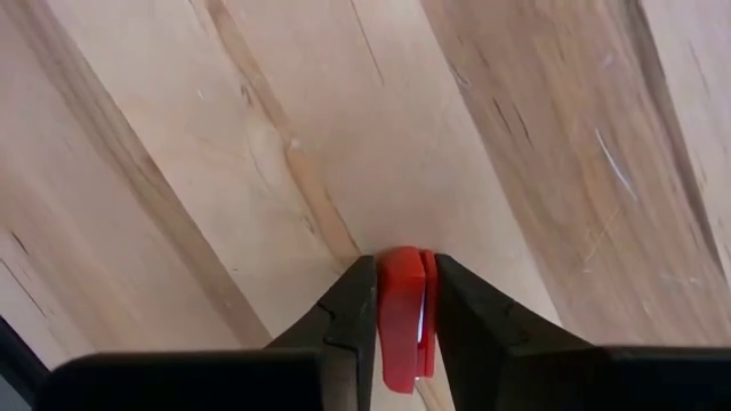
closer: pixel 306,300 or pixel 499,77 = pixel 499,77
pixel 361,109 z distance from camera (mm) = 94
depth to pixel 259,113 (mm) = 97
